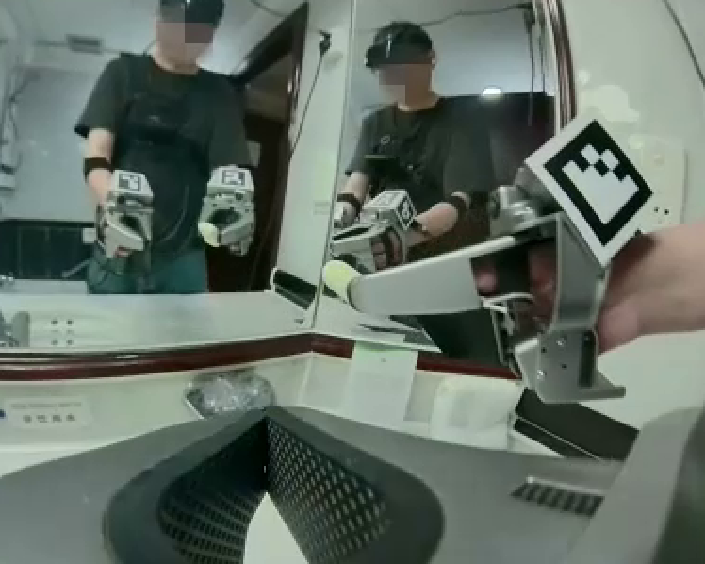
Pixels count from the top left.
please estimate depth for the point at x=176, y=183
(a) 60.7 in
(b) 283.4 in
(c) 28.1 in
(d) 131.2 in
(c)
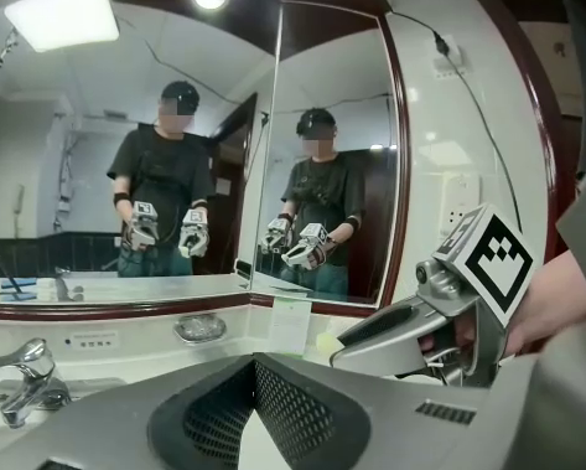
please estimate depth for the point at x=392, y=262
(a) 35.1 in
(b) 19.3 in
(b)
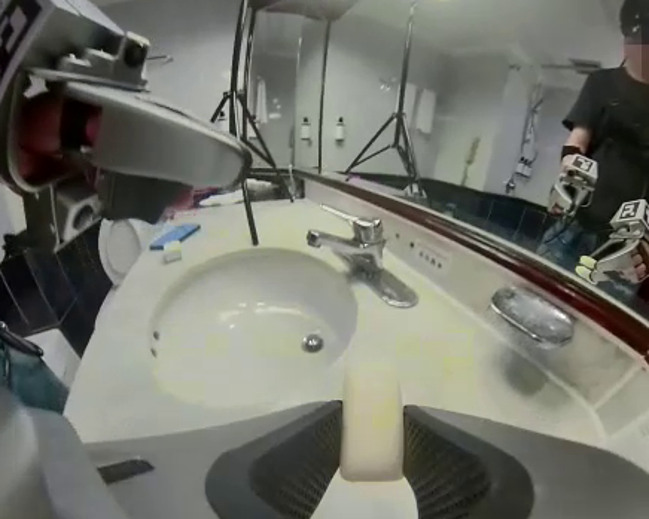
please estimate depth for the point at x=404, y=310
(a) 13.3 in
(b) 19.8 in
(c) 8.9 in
(a)
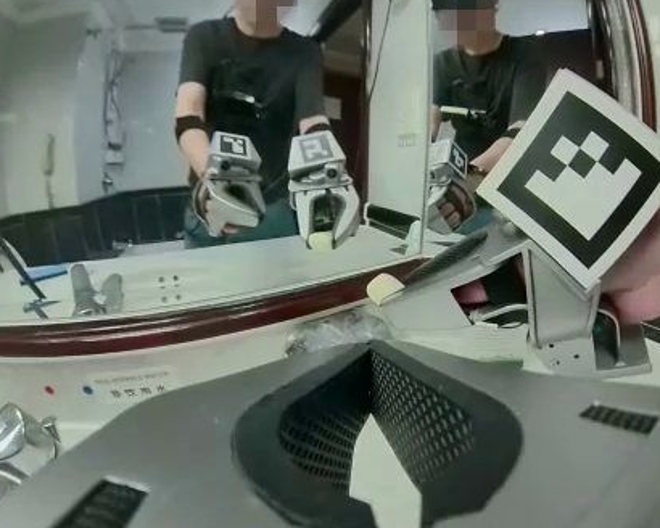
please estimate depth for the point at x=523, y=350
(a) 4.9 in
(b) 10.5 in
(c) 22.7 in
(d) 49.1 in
(b)
